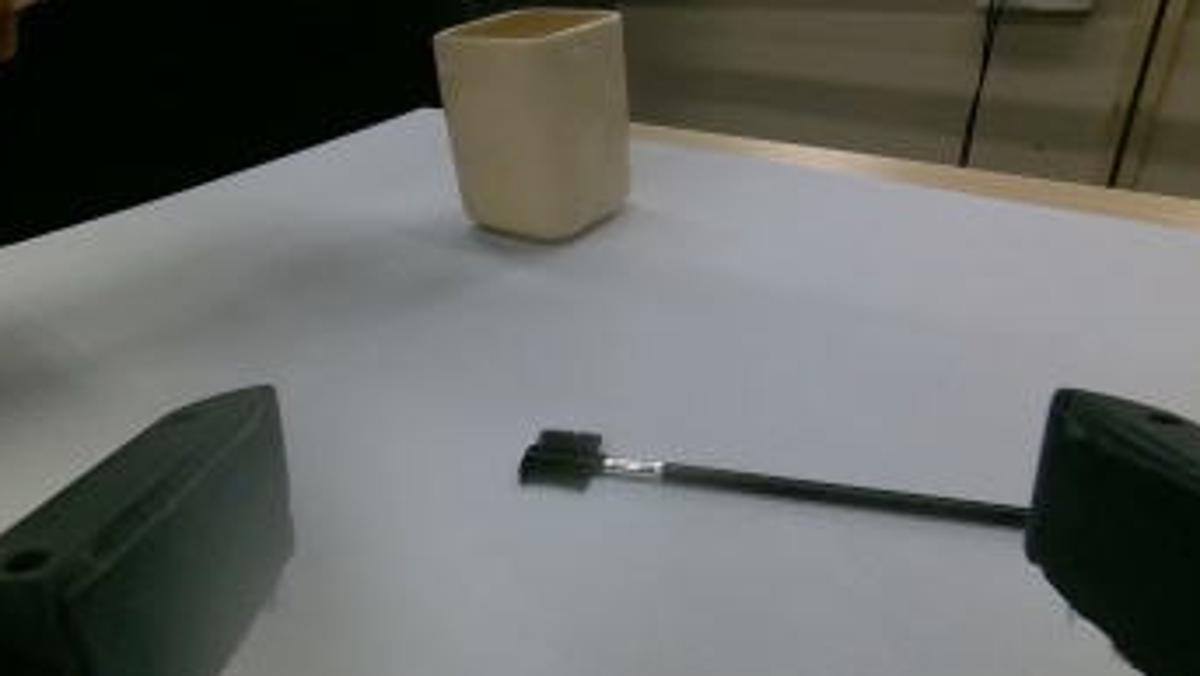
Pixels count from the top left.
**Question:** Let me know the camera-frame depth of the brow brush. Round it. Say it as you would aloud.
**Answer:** Ten inches.

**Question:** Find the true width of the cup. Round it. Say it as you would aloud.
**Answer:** Four inches.

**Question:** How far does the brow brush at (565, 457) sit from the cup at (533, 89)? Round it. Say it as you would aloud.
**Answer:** Eight inches.

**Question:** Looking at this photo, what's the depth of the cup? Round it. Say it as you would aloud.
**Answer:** Fifteen inches.

